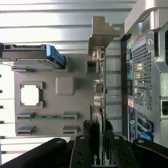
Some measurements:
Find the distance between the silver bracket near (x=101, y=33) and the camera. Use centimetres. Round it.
The camera is 11 centimetres from the silver bracket near (x=101, y=33).

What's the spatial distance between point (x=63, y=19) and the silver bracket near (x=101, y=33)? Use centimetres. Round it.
Best guess: 28 centimetres.

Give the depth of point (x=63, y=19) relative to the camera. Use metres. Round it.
Somewhere near 0.35 metres.

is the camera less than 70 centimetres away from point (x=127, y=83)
yes

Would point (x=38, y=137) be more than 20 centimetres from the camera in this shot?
yes

